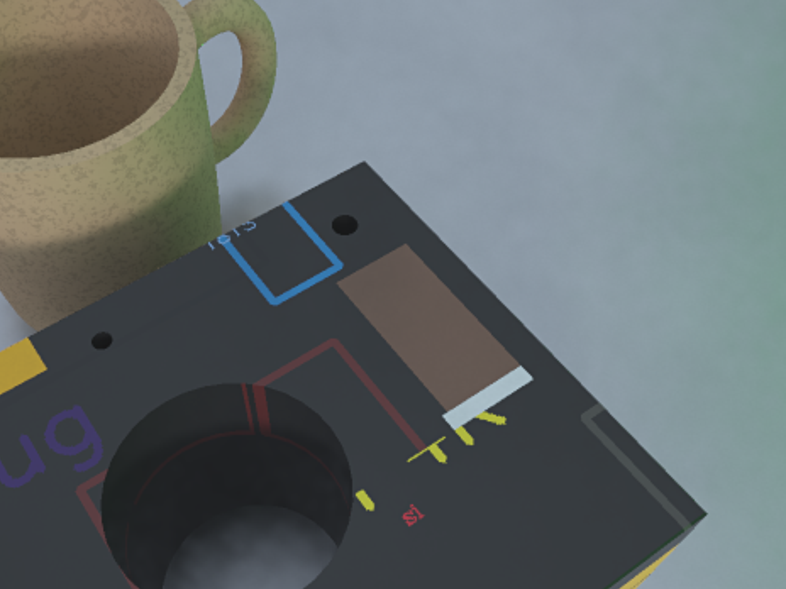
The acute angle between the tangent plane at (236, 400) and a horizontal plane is 90°.
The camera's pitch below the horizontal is 54°.
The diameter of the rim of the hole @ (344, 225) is 0.2 inches.
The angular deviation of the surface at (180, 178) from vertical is 1°.
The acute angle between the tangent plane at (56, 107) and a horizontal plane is 88°.
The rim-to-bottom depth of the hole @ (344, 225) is 0.2 inches.
